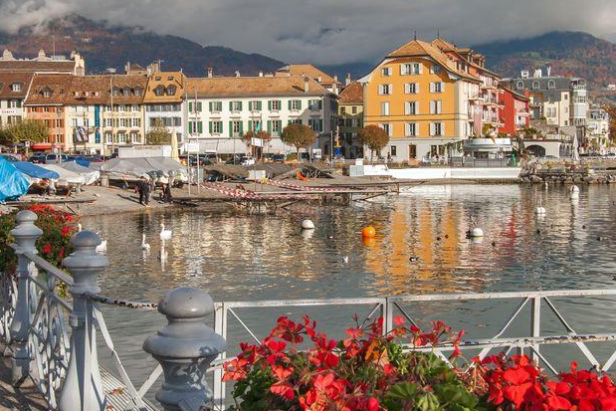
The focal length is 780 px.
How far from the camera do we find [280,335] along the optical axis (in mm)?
3021

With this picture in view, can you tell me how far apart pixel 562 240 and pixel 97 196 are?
2915 centimetres

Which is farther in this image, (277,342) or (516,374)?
(277,342)

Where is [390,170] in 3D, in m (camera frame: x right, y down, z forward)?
(8.13, -3.43, 76.93)

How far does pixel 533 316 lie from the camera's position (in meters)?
7.07

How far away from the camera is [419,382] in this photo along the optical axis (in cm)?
242

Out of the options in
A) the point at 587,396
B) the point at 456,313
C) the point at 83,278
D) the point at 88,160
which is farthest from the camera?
the point at 88,160

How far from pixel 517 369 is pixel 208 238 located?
33.1 m

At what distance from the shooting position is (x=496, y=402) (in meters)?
2.35

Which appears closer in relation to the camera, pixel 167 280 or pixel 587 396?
pixel 587 396

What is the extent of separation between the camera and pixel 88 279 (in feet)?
16.4

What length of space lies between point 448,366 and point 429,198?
183 ft

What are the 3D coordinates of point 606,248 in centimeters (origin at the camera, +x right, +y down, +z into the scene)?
(1215, 174, 3193)

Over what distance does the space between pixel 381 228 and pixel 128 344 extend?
24.6 metres

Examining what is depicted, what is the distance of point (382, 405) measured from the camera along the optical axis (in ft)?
7.70

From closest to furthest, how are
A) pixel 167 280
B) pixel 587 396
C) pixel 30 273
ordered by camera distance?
pixel 587 396, pixel 30 273, pixel 167 280

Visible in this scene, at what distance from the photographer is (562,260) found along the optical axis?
28.6 m

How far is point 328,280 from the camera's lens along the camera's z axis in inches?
953

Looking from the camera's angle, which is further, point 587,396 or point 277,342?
point 277,342

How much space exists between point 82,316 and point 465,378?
3122mm

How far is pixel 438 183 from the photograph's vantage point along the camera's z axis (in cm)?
7311

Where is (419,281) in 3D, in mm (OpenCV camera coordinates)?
(3421, 2323, 24040)

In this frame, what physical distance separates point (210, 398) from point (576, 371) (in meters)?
1.58
